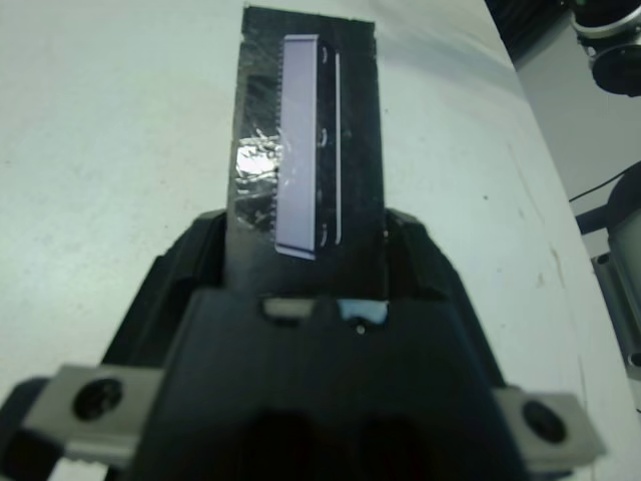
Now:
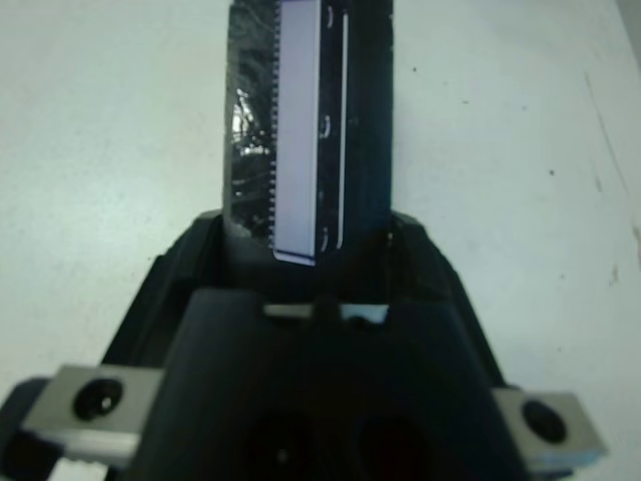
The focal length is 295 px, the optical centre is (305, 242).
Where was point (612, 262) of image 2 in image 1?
[537, 269]
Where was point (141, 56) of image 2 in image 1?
[185, 52]
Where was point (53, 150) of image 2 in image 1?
[99, 91]
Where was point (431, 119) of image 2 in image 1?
[398, 143]
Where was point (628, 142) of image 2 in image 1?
[542, 193]
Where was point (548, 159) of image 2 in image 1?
[482, 189]
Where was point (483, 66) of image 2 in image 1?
[434, 121]
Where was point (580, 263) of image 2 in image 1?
[511, 264]
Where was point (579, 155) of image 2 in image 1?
[505, 192]
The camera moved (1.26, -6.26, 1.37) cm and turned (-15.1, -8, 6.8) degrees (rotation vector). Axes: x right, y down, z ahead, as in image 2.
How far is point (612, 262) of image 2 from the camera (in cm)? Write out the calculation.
In image 1: (537, 269)
Lens distortion: too large to triangulate
Depth ≈ 16.0 cm
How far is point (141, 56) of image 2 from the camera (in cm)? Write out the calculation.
In image 1: (185, 52)
Lens distortion: small
Corrected for the turn = (185, 52) rotated by (15.1, 8, -6.8) degrees = (179, -49)
Shift in y = -49 - 56 = -105 px
Pixels from centre = -49 - 242 = -291 px
Depth = (focal length · move down - pixels from centre · move ahead) / shift = (295 · (-6.26) - (-291) · 1.37) / (-105) = (-1846.7 - (-398.67)) / (-105) = -1448.03 / (-105) = 13.8 cm
